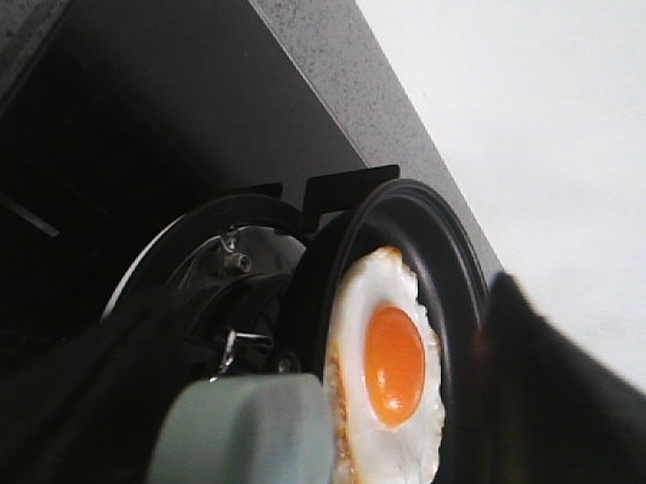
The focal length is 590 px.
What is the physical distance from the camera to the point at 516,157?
491mm

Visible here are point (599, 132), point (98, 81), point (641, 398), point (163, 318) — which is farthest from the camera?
point (599, 132)

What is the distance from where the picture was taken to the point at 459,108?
1.500 ft

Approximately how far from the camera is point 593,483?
0.08 metres

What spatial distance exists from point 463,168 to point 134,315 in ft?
1.49

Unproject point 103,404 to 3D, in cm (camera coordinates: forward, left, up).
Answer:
(8.8, 3.1, -2.3)

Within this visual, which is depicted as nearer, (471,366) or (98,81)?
(98,81)

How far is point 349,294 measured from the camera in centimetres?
21.0

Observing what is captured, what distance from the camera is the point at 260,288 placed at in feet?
0.79

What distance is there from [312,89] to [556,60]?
7.06 inches

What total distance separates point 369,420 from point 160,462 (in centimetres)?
13.2

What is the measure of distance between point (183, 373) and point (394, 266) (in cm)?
13.6

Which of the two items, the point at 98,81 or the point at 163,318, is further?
the point at 98,81

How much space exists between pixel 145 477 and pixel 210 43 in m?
0.21

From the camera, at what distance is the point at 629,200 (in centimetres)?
50.5

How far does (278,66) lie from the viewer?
1.002ft

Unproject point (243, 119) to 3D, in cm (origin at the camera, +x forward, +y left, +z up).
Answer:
(28.0, 3.8, 5.8)

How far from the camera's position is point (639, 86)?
396 millimetres

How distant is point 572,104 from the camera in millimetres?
425

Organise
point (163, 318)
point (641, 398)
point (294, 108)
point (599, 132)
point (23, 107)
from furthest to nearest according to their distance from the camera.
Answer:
point (599, 132) > point (294, 108) > point (23, 107) > point (163, 318) > point (641, 398)

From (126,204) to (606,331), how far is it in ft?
2.22

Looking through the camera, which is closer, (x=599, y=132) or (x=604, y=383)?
(x=604, y=383)

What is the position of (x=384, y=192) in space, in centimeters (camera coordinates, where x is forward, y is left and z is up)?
(20.5, -2.1, 1.7)
